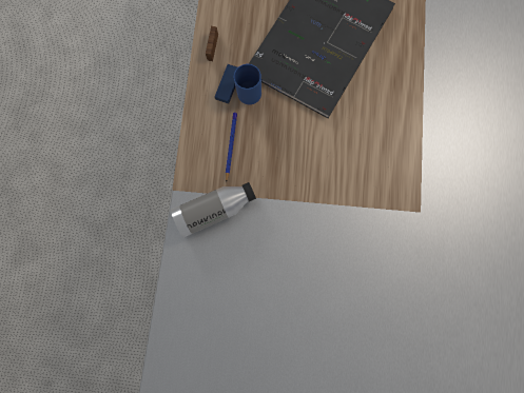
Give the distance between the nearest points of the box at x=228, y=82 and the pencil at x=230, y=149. 0.02 metres
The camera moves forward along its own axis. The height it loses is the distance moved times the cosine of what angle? 10°
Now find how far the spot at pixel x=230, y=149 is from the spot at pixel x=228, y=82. 0.12 metres
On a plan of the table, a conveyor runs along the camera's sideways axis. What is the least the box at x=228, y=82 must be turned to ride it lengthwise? 71°
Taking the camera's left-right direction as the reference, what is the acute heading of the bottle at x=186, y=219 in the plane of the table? 24°
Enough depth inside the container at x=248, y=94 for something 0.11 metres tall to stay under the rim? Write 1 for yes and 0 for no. 0
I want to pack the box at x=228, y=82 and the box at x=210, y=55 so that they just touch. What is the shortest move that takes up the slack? 0.03 metres
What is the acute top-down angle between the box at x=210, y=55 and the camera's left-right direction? 80°
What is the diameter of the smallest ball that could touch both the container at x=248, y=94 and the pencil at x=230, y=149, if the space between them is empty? 0.02 metres
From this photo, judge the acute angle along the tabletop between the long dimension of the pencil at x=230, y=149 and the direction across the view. 84°
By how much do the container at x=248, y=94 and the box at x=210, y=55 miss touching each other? 0.07 metres
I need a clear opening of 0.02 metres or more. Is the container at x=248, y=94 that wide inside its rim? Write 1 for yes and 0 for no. 1
